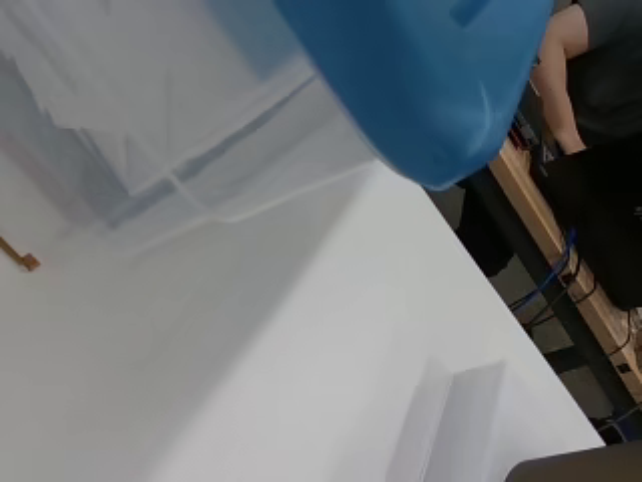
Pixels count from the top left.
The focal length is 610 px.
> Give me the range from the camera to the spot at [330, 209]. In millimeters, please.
478 millimeters
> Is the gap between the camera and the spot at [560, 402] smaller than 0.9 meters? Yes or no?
yes
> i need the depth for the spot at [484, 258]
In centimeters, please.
173.0 centimeters
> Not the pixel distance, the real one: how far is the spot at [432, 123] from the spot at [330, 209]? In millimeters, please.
360 millimeters
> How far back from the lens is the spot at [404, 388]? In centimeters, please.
46.2 centimeters
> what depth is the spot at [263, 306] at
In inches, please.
15.2 inches
